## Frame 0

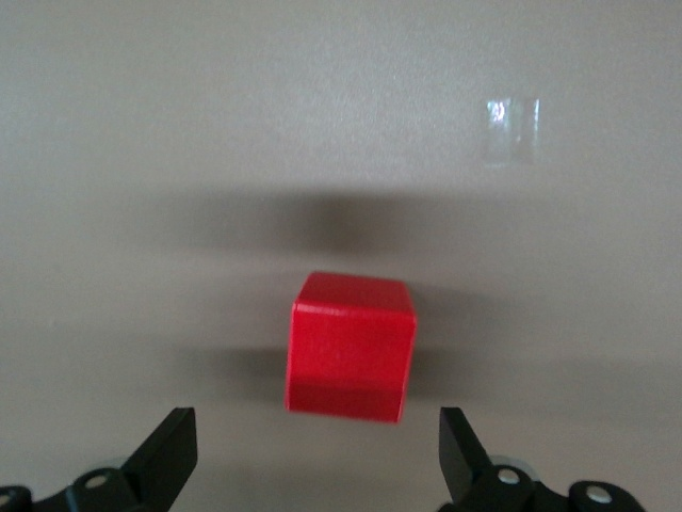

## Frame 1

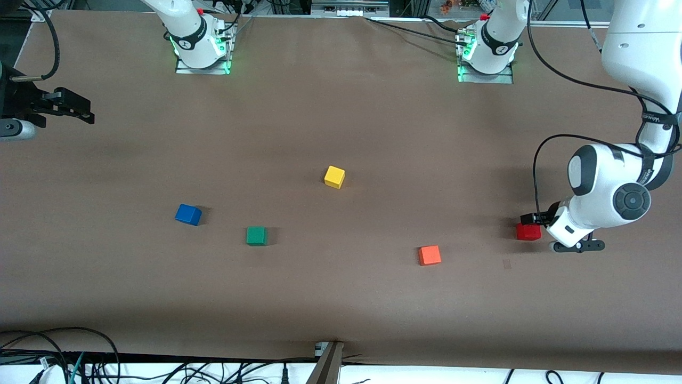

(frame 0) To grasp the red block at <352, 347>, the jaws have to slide right.
